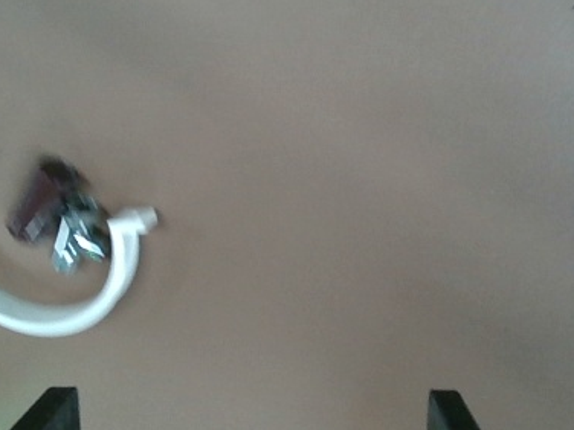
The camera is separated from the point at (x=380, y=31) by 362mm.
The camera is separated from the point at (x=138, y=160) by 420mm.
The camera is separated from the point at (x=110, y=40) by 390mm.
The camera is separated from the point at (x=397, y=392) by 464mm.
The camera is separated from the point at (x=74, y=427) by 150mm.
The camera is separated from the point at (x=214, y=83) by 390mm.
